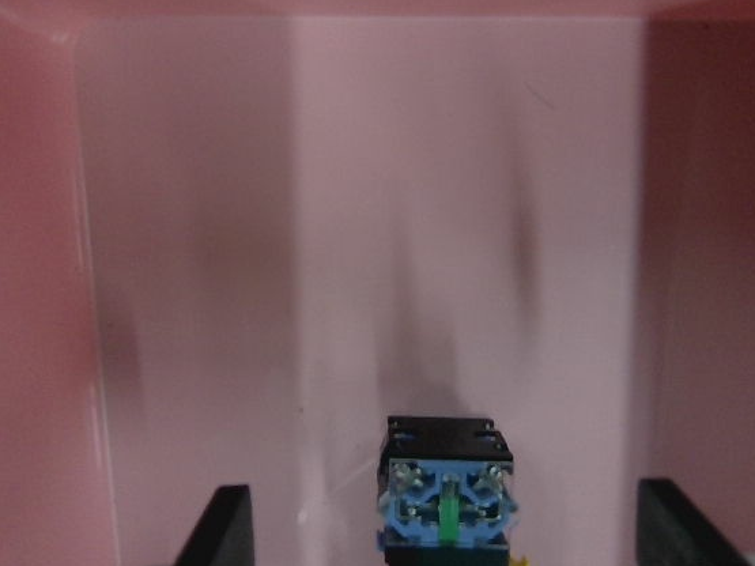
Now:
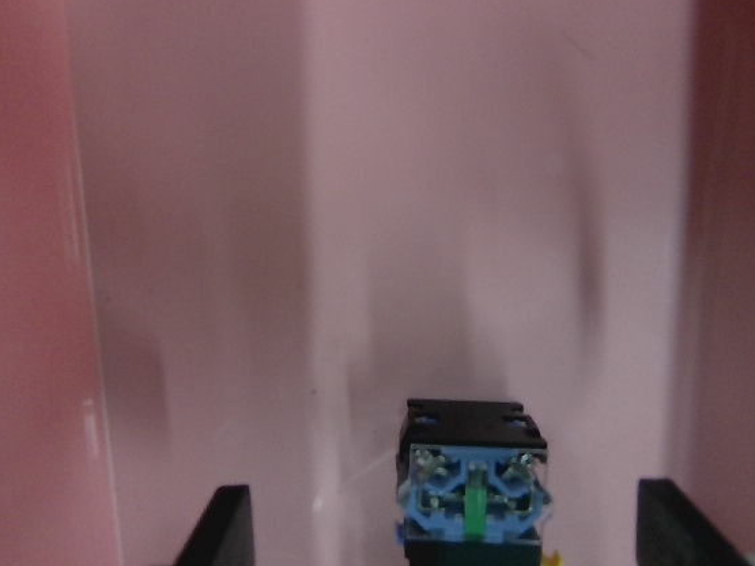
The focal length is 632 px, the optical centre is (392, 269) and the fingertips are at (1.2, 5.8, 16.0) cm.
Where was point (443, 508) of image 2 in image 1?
[419, 517]
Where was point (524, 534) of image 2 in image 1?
[493, 539]
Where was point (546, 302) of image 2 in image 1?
[513, 327]
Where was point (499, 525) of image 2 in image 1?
[471, 532]
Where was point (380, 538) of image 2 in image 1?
[361, 546]
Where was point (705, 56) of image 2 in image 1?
[655, 105]
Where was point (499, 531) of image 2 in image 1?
[471, 537]
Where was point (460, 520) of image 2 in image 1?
[435, 527]
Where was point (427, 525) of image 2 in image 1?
[405, 533]
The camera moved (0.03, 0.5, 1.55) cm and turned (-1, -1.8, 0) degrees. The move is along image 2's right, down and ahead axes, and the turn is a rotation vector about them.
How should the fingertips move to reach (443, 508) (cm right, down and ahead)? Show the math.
In image 1: (419, 517)
Lens distortion: small
With the camera's turn undone = (419, 517) rotated by (1, 1.8, 0) degrees = (439, 505)
Disparity in x = 439 - 443 = -4 px, too small to triangulate
Depth by eye ≈ 15.0 cm
Right of the camera = (x - centre x) · depth / focal length = (443 - 392) · 15.0 / 632 = 1.2 cm
Down from the camera = (y - centre y) · depth / focal length = (508 - 269) · 15.0 / 632 = 5.7 cm
Offset = (right, down, depth) - fingertips = (1.2, 5.7, 15.0) - (1.2, 5.8, 16.0) = (0.0, -0.1, -1.0) cm
Between the fingers? yes
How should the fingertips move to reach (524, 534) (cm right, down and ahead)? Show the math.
In image 1: (493, 539)
Lens distortion: small
With the camera's turn undone = (493, 539) rotated by (1, 1.8, 0) degrees = (513, 527)
Disparity in x = 513 - 524 = -11 px
Pixels from centre = 513 - 392 = 121 px
Depth = (focal length · move right - pixels from centre · move ahead) / disparity = (632 · 0.03 - 121 · 1.55) / (-11) = (18.96 - 187.55) / (-11) = -168.59 / (-11) = 15.3 cm
Right of the camera = (x - centre x) · depth / focal length = (524 - 392) · 15.3 / 632 = 3.2 cm
Down from the camera = (y - centre y) · depth / focal length = (534 - 269) · 15.3 / 632 = 6.4 cm
Offset = (right, down, depth) - fingertips = (3.2, 6.4, 15.3) - (1.2, 5.8, 16.0) = (2.0, 0.6, -0.7) cm
Between the fingers? yes
